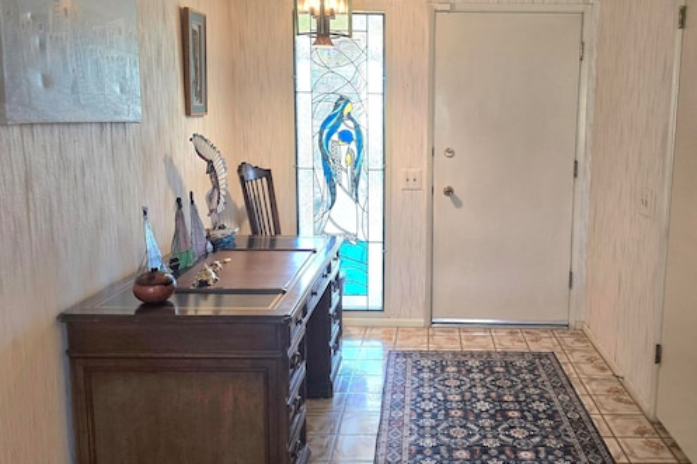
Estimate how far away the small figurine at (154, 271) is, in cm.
206.6
